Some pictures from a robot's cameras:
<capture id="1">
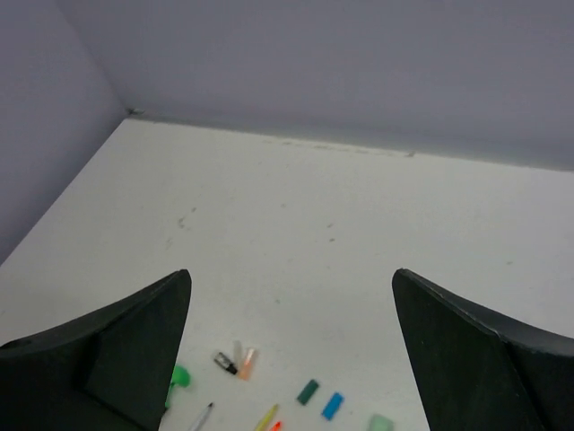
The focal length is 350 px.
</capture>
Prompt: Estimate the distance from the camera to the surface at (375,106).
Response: 61.5 cm

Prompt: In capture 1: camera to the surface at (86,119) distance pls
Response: 78.5 cm

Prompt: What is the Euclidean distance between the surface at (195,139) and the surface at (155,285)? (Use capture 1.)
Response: 67.5 cm

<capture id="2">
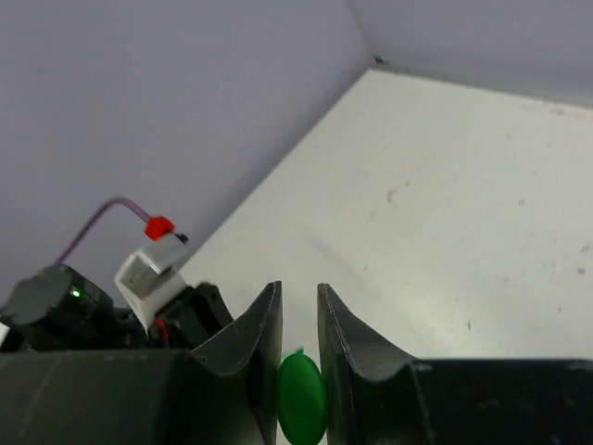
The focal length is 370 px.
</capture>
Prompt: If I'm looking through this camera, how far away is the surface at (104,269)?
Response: 73.9 cm

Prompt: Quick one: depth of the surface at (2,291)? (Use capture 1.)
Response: 59.8 cm

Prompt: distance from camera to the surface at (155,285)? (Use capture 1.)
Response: 11.9 cm

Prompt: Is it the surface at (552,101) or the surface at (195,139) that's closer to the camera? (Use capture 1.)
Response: The surface at (552,101)

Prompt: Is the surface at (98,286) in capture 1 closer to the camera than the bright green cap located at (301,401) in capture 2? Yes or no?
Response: No

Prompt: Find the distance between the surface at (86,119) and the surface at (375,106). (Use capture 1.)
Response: 63.3 cm

